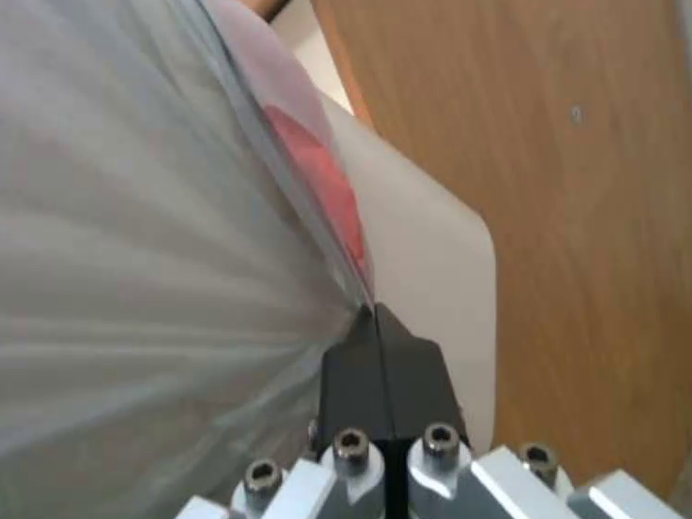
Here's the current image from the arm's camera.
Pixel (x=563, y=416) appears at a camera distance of 34.9 cm.
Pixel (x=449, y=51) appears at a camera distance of 28.0 cm.
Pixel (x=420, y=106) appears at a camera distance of 26.9 cm.
